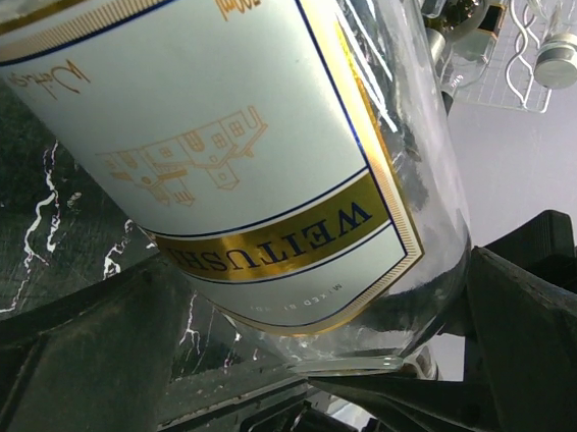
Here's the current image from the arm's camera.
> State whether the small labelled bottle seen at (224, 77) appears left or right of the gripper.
For the small labelled bottle seen at (224, 77), it's left.
